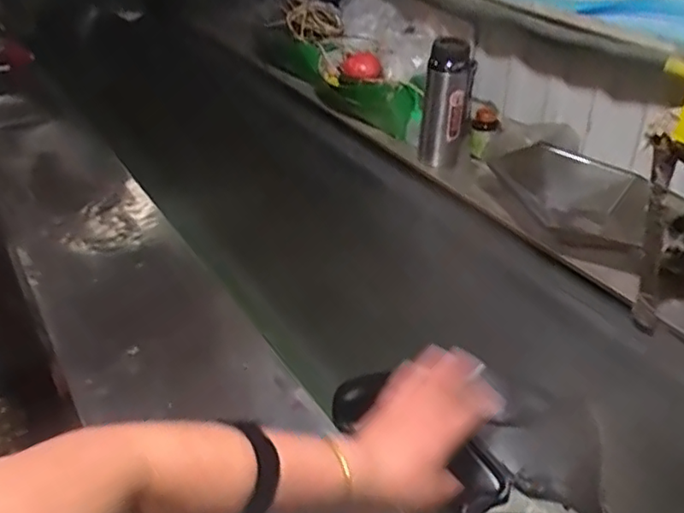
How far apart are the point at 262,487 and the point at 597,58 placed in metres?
0.938

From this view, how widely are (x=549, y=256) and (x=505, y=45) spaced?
0.443 meters

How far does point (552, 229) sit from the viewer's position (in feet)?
3.210

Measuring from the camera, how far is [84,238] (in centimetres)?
98.1

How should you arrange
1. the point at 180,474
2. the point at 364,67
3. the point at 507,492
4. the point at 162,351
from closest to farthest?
the point at 180,474
the point at 507,492
the point at 162,351
the point at 364,67

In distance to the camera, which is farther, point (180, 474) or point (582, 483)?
point (582, 483)

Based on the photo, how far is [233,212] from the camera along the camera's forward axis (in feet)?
5.995

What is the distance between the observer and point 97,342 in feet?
3.424

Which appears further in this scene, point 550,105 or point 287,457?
point 550,105

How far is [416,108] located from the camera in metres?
1.260

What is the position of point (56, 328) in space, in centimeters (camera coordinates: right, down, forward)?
(-43.3, 11.0, 93.8)

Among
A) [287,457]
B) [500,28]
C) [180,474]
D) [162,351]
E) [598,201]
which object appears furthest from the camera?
[500,28]

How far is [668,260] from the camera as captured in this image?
925 millimetres

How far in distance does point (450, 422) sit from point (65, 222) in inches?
29.96

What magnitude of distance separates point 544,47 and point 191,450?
100.9cm

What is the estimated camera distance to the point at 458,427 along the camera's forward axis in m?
0.552

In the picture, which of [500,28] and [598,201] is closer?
[598,201]

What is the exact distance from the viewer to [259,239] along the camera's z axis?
1851 millimetres

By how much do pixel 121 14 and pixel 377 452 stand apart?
1841mm

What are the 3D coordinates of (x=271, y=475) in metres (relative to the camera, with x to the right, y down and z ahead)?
(-0.051, 0.159, 0.448)

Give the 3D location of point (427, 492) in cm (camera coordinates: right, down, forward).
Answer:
(7.4, 20.2, 53.0)

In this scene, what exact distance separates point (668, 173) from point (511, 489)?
0.417 metres

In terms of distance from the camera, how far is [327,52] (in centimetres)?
144.4
